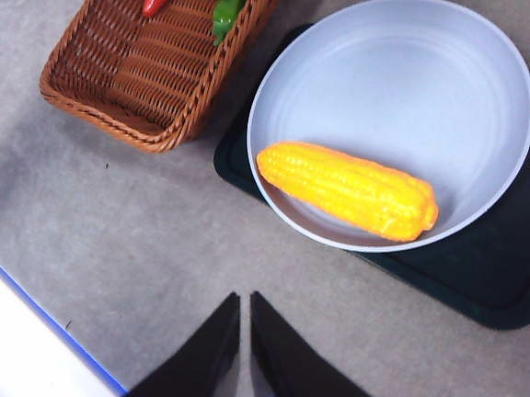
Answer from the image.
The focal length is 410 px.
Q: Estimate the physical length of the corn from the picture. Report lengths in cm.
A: 13.5
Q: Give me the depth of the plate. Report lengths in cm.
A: 31.2
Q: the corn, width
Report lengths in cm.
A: 4.5
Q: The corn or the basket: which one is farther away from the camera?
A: basket
